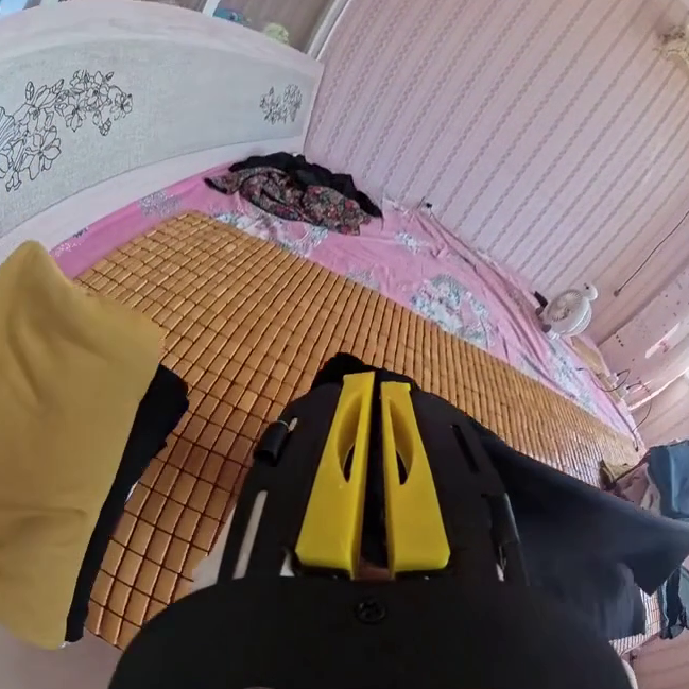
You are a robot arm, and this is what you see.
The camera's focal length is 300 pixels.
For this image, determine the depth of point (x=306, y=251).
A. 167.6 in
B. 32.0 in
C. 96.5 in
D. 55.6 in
B

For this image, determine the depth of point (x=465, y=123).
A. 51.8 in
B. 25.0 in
A

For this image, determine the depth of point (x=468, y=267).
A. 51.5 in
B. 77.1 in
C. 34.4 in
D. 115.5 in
A

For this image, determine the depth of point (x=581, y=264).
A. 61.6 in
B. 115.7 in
A

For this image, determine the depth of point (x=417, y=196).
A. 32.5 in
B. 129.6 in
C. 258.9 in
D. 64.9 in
D

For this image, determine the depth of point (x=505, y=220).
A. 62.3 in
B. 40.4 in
A

